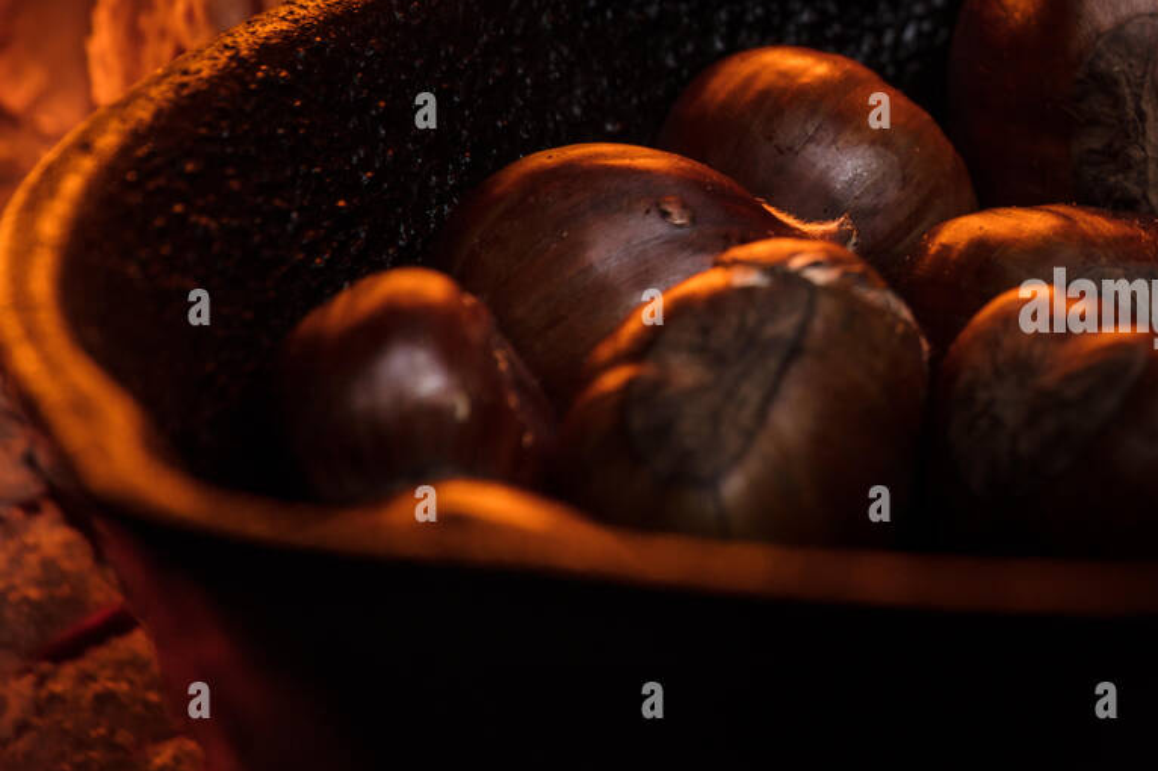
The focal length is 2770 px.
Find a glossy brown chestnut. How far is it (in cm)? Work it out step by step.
Position in the image: (596, 245)
Endpoints: (461, 283), (844, 219)
Apparent span = √((844 - 461)² + (283 - 219)²) = 388 px
Actual span ≈ 3.1 cm
Depth = focal length × actual span / apparent span = 2770 × 3.1 / 388 = 22.1 cm
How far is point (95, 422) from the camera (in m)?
0.181
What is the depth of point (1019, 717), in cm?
17.4
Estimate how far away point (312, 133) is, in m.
0.225
